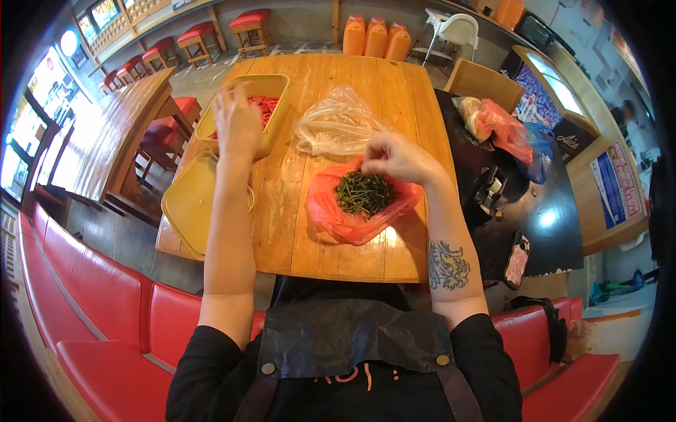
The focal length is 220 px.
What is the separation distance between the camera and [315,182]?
0.353 meters

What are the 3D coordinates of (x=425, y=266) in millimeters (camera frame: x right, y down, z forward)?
(150, 92, 333)

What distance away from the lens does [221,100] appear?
0.795 ft

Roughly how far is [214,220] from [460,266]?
1.131 feet

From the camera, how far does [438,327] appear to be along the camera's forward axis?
232 millimetres

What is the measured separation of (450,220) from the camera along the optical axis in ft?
0.860

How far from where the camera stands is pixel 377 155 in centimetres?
31.0

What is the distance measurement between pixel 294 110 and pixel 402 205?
0.999 feet

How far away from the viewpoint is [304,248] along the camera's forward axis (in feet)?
1.116

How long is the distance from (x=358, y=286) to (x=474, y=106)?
0.578 metres

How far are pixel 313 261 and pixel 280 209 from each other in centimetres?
10.3

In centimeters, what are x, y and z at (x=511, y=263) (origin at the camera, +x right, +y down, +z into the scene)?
(43.2, 12.7, 39.3)

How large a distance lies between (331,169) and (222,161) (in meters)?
0.180

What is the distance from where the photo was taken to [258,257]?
1.085ft

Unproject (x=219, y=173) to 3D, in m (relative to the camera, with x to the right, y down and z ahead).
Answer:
(-0.156, -0.051, 0.258)

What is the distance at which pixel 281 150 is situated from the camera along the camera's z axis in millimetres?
400

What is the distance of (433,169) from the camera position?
0.256 m

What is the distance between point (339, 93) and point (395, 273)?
34.9 centimetres
